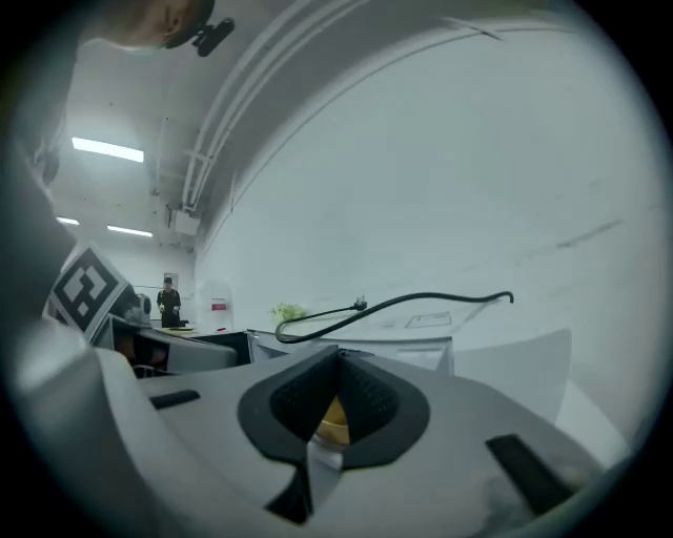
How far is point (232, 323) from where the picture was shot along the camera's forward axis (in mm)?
1307

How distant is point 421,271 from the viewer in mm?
395

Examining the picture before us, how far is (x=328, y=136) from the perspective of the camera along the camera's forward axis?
27.58 inches

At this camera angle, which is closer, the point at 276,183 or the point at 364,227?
the point at 364,227

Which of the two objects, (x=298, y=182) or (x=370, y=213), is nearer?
(x=370, y=213)

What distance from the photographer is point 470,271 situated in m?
0.317

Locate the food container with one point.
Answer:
(333, 419)

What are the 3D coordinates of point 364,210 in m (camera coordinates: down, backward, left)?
(-0.195, -0.526, -0.095)

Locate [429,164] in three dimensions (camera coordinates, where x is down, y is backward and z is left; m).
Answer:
(-0.312, -0.392, -0.281)

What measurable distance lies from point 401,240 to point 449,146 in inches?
13.31

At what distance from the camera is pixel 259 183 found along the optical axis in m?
1.189

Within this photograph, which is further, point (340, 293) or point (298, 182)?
point (298, 182)

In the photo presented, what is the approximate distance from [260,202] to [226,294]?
0.982 meters

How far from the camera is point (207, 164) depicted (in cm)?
155.4

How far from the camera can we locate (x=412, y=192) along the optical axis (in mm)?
423

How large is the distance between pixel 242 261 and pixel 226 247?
62.5 centimetres

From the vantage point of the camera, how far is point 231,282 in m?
1.356

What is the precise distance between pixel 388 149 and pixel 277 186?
767 mm
